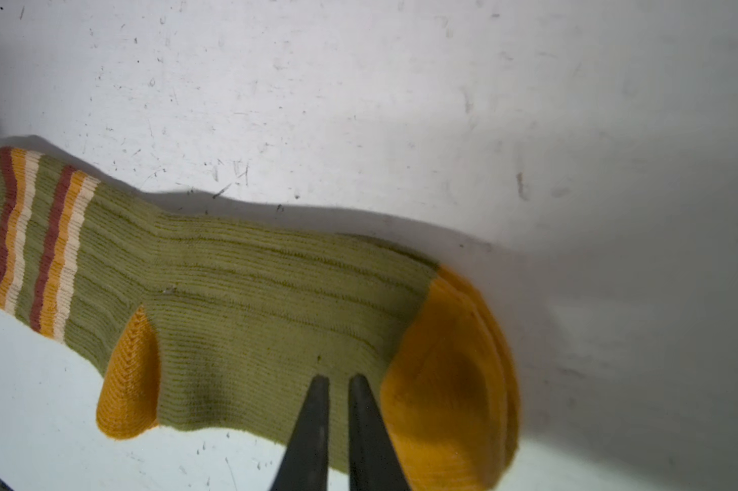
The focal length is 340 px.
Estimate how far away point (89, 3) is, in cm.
18.3
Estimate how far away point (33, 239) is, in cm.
19.3
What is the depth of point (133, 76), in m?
0.171
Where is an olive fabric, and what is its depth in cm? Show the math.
Pixel: (210, 310)
Edges: (211, 425), (263, 225)
Size in pixels = sqrt((263 - 211)**2 + (425 - 225)**2) = 207 px
True size ~ 8.3 cm
Distance = focal length * true size / size in pixels = 340 * 8.3 / 207 = 13.6 cm
